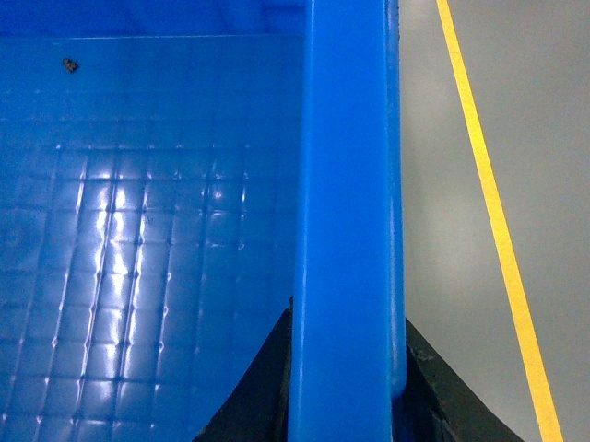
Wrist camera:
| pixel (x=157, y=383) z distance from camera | 213 millimeters |
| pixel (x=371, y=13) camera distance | 73 millimeters |
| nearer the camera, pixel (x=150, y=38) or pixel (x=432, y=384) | pixel (x=432, y=384) |
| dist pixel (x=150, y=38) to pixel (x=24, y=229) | 160 millimeters |
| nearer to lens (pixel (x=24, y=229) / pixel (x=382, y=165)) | pixel (x=382, y=165) |
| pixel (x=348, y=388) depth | 60 millimeters |
